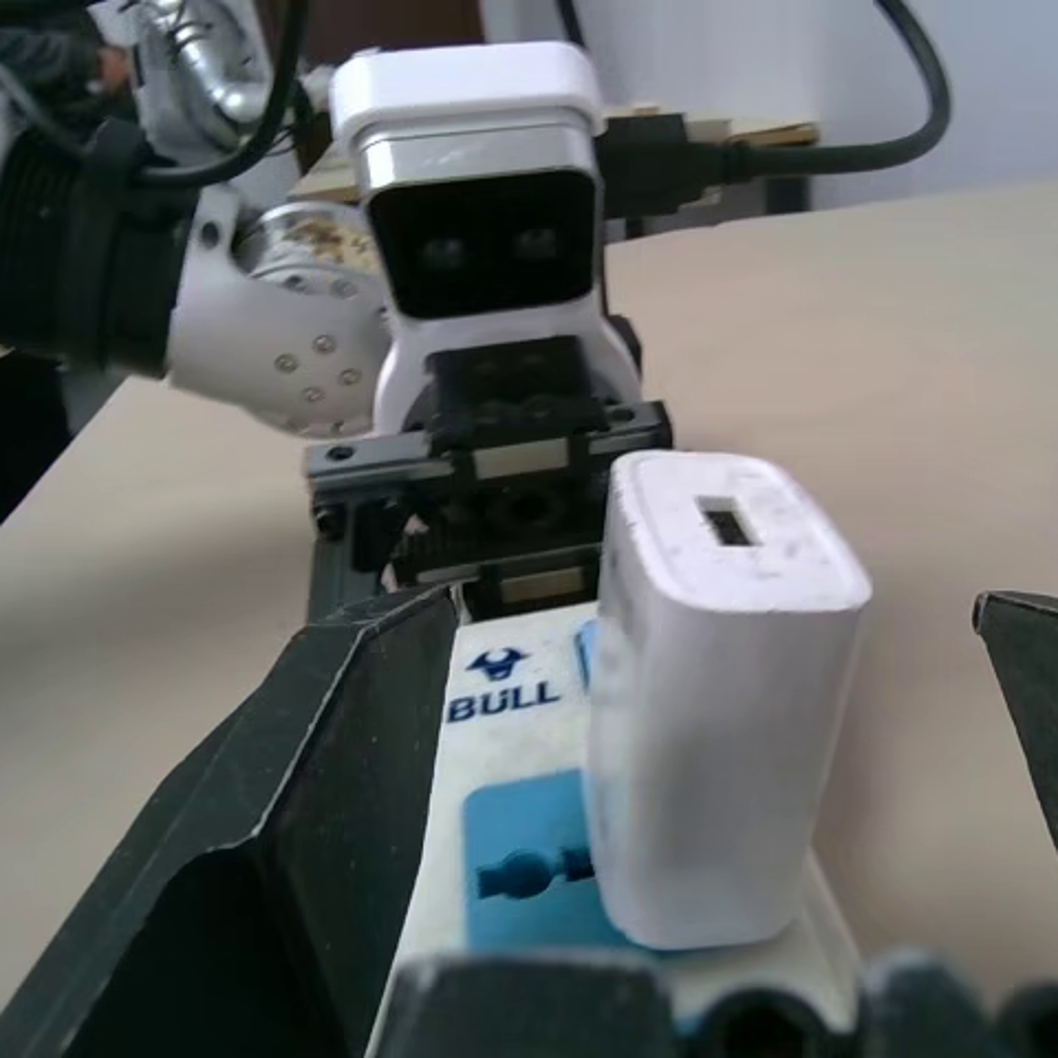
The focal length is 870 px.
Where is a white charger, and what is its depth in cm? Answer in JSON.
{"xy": [732, 596], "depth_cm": 8.6}
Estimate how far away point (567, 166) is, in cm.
15.0
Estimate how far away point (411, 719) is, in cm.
8.8
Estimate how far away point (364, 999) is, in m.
0.069
